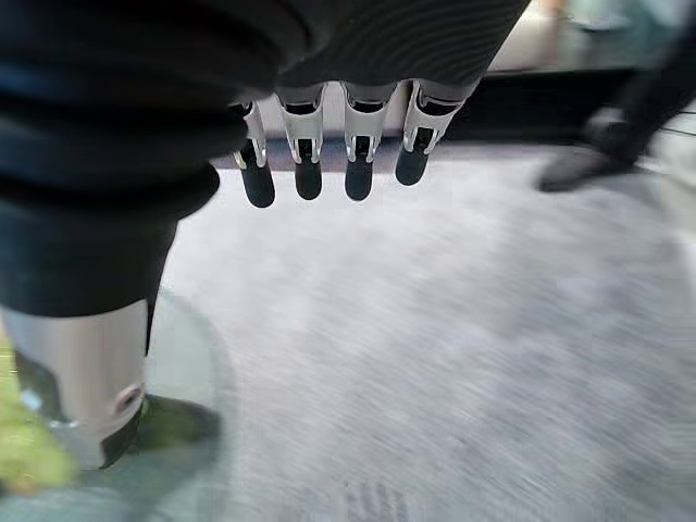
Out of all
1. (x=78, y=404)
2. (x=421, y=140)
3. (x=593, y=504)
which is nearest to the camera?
(x=78, y=404)

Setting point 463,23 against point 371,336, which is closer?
point 463,23

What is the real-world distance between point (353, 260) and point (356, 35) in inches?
32.81

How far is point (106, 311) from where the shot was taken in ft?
0.200

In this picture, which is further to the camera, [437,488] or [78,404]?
[437,488]

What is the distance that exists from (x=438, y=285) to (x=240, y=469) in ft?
1.853

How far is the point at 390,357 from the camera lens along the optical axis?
714 millimetres

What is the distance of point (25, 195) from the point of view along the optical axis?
0.143 ft

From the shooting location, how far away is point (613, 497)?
1.691 feet

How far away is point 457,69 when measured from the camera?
0.310 ft

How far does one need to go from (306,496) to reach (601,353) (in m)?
0.604

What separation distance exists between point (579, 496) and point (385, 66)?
682 millimetres

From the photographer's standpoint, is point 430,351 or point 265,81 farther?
point 430,351

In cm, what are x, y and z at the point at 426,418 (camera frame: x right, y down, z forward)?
(17.2, 25.5, 62.9)

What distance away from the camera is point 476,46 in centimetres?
8.7

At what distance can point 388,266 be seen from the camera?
883 mm

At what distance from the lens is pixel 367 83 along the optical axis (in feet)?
0.342

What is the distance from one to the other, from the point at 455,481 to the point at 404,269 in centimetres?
46.8

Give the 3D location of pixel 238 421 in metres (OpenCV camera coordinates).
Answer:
(-0.181, 0.278, 0.669)

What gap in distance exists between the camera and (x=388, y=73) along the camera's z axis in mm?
98

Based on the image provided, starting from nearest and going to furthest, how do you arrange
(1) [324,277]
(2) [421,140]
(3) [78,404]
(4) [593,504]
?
(3) [78,404]
(2) [421,140]
(4) [593,504]
(1) [324,277]

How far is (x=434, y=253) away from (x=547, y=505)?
0.553 metres

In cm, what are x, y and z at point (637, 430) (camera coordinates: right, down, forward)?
(50.5, 25.2, 56.9)
